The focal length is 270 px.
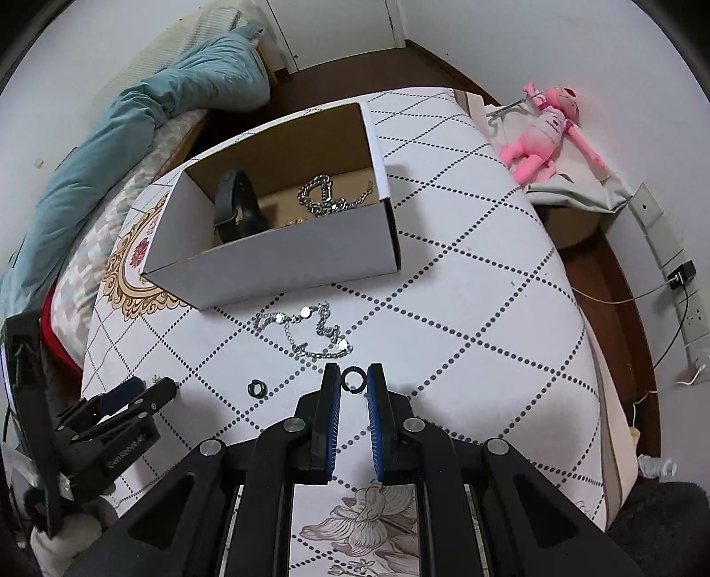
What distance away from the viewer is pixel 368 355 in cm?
16.7

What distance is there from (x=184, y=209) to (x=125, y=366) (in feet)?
0.599

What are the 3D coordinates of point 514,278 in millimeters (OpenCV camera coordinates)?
(108, -16, 161)

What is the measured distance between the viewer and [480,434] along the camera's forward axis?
13.2 centimetres

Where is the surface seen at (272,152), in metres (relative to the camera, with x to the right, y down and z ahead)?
(-0.069, -0.128, 0.204)

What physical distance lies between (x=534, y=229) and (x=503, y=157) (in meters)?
0.451

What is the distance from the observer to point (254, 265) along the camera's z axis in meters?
0.161

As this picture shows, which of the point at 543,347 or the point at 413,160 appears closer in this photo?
the point at 543,347

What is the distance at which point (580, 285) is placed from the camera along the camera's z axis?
0.524 m

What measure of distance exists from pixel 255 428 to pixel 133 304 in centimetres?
22.7

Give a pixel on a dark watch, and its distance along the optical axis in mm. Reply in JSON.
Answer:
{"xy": [238, 209], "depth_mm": 190}

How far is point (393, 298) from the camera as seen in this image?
0.581 ft

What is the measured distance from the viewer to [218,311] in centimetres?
20.8

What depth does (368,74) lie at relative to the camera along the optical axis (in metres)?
1.200

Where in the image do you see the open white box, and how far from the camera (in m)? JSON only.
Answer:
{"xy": [284, 262], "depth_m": 0.161}

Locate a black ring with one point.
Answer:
(353,381)

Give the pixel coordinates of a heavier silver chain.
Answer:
(322, 198)

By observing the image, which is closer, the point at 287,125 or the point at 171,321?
the point at 287,125

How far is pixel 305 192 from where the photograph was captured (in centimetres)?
23.0

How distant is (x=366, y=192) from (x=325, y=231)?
99 mm

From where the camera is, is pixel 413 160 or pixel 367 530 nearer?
pixel 367 530
